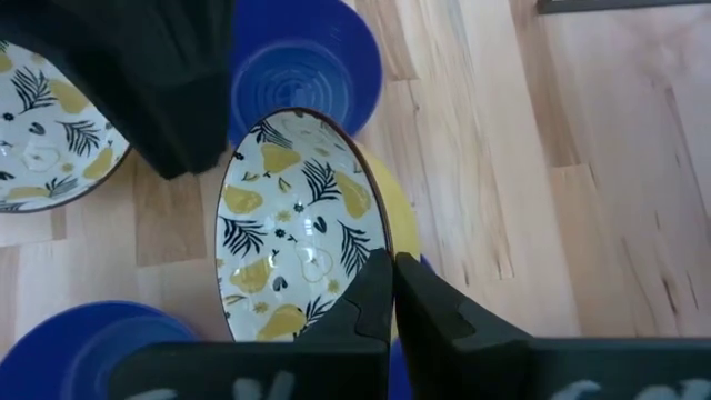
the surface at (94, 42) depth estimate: 9.7 centimeters
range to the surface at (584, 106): 29.3 centimeters
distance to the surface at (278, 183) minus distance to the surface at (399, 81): -11.9 centimeters
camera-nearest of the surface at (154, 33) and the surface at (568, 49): the surface at (154, 33)
